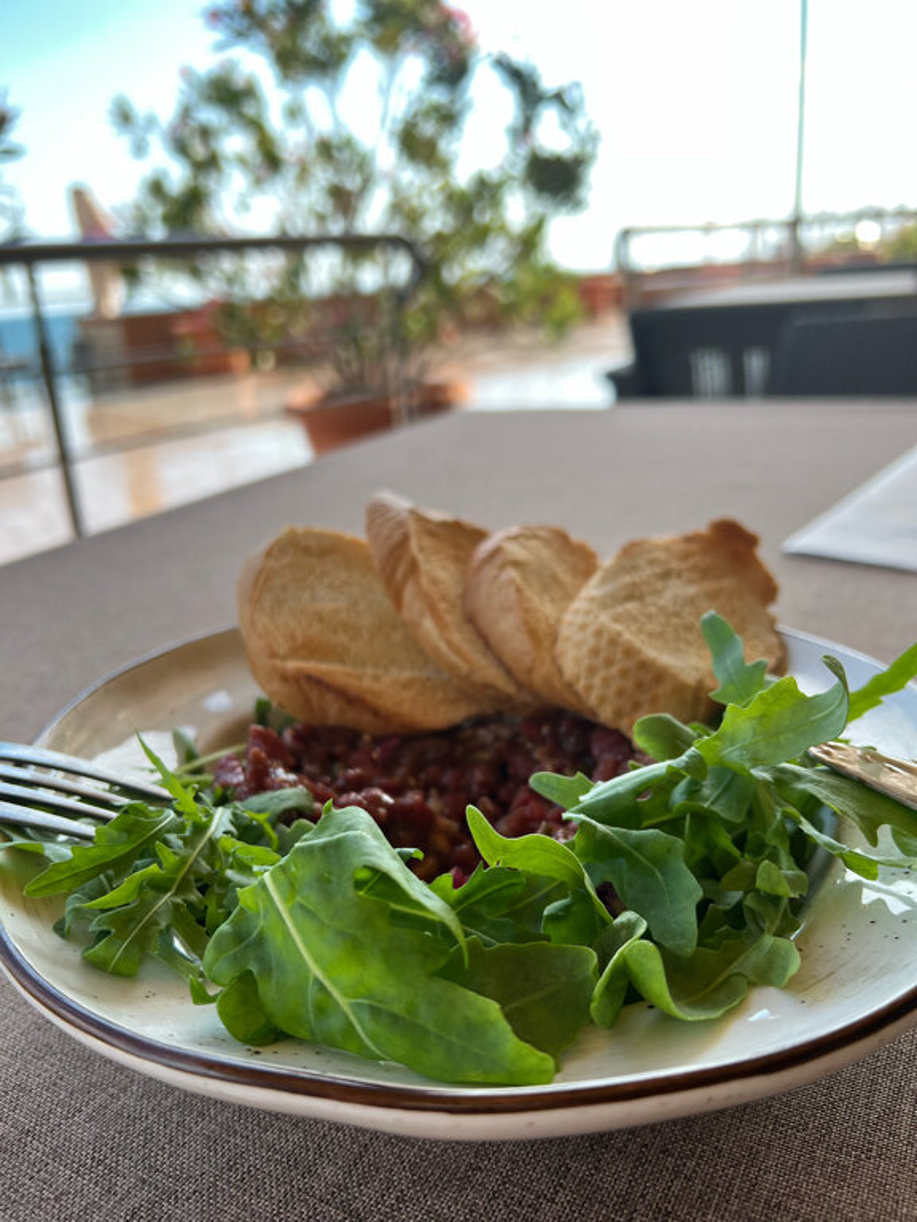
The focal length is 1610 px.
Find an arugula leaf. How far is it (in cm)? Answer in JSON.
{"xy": [707, 974], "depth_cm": 36.2}
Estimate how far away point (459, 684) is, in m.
0.48
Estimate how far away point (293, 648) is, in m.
0.47
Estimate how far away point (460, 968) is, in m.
0.36
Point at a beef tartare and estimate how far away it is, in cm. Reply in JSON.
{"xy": [435, 777], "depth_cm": 44.6}
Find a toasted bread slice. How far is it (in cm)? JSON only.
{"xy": [338, 640], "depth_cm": 48.4}
